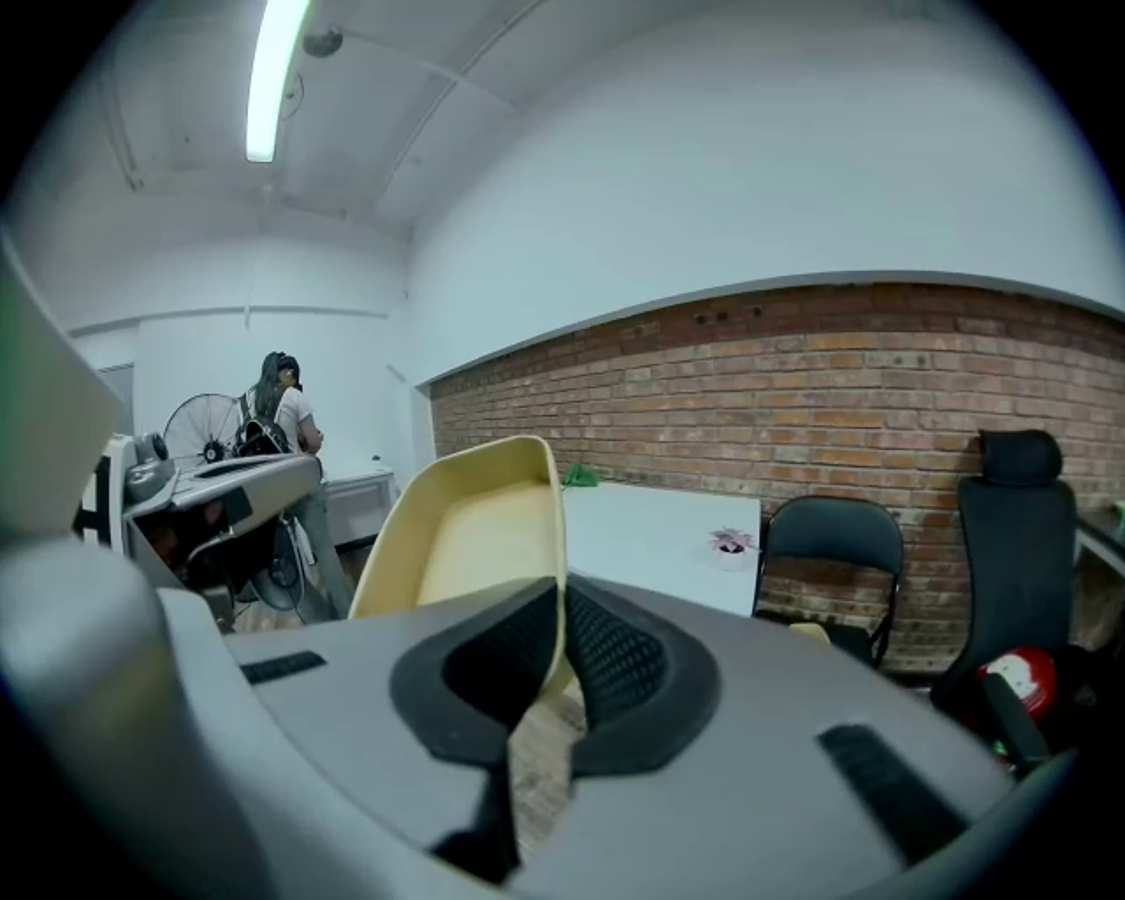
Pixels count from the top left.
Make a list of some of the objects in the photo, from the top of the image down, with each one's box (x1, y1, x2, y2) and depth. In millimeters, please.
- green plant: [562, 462, 599, 487], 1095 mm
- pink flower: [710, 527, 754, 554], 432 mm

